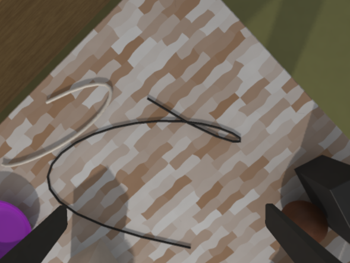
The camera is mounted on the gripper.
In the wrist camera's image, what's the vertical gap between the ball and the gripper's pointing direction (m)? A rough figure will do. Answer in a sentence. Moving 0.09 meters down aligns it.
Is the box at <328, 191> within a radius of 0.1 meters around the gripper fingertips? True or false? false
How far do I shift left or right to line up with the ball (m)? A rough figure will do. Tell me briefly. Approximately 0.18 meters to the right.
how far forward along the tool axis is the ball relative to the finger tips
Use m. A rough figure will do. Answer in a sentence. The ball is 0.19 meters ahead.
